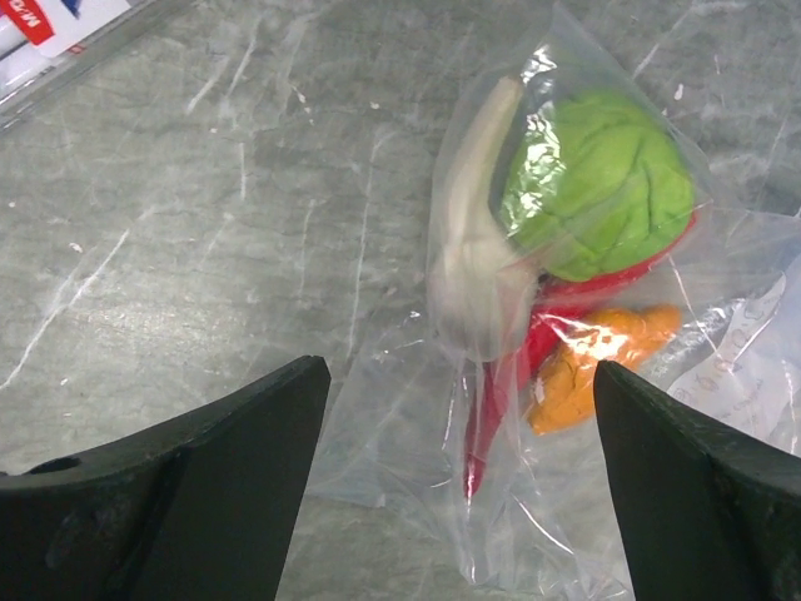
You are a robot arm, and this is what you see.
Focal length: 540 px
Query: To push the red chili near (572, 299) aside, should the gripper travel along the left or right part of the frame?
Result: right
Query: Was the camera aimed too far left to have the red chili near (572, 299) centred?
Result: yes
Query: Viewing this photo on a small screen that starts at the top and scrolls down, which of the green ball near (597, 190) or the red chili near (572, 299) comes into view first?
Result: the green ball
